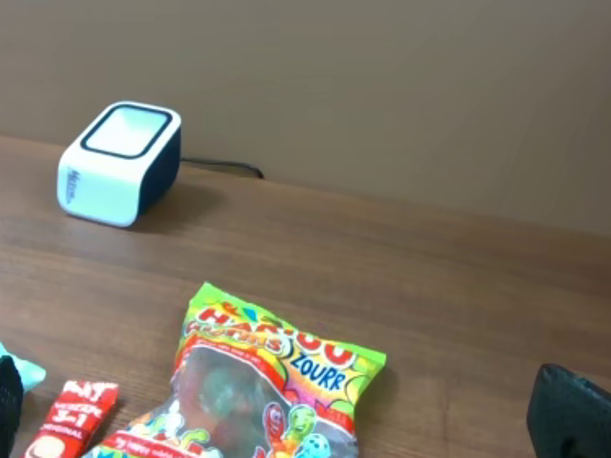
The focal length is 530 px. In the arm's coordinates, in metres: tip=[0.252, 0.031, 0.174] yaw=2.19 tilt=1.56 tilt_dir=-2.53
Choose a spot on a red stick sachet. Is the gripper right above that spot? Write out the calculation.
Red stick sachet: at (87, 400)
Where the gripper would land: below the image
Error right in the image ≈ -0.092 m
Error up in the image ≈ 0.155 m
Image right, in the arm's axes = (cos(yaw), sin(yaw)) = (cos(2.19), sin(2.19)) = (-0.580, 0.814)
Image up, in the arm's axes = (-sin(yaw), cos(yaw)) = (-0.814, -0.580)
Move = error right * image right + error up * image up = -0.092 * (-0.580, 0.814) + 0.155 * (-0.814, -0.580) = (-0.073, -0.165) m
Target = tip + move = (0.252, 0.031) + (-0.073, -0.165) = (0.179, -0.134) m
Distance to move = sqrt((-0.073)^2 + (-0.165)^2) = 0.180 m
Lined up (within 0.02 m)? 0.180 >= 0.02, so no
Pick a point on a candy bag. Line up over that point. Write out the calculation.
Candy bag: at (250, 431)
Where the gripper would land: below the image
Error right in the image ≈ 0.003 m
Error up in the image ≈ 0.125 m
Image right, in the arm's axes = (cos(yaw), sin(yaw)) = (cos(2.19), sin(2.19)) = (-0.580, 0.814)
Image up, in the arm's axes = (-sin(yaw), cos(yaw)) = (-0.814, -0.580)
Move = error right * image right + error up * image up = 0.003 * (-0.580, 0.814) + 0.125 * (-0.814, -0.580) = (-0.103, -0.070) m
Target = tip + move = (0.252, 0.031) + (-0.103, -0.070) = (0.149, -0.039) m
Distance to move = sqrt((-0.103)^2 + (-0.070)^2) = 0.125 m
Already lined up (within 0.02 m)? 0.125 >= 0.02, so no
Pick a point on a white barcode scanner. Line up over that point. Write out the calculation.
White barcode scanner: at (119, 162)
Where the gripper would land: below the image
Error right in the image ≈ -0.134 m
Error up in the image ≈ 0.390 m
Image right, in the arm's axes = (cos(yaw), sin(yaw)) = (cos(2.19), sin(2.19)) = (-0.580, 0.814)
Image up, in the arm's axes = (-sin(yaw), cos(yaw)) = (-0.814, -0.580)
Move = error right * image right + error up * image up = -0.134 * (-0.580, 0.814) + 0.390 * (-0.814, -0.580) = (-0.240, -0.335) m
Target = tip + move = (0.252, 0.031) + (-0.240, -0.335) = (0.012, -0.304) m
Distance to move = sqrt((-0.240)^2 + (-0.335)^2) = 0.412 m
Already lined up (within 0.02 m)? 0.412 >= 0.02, so no
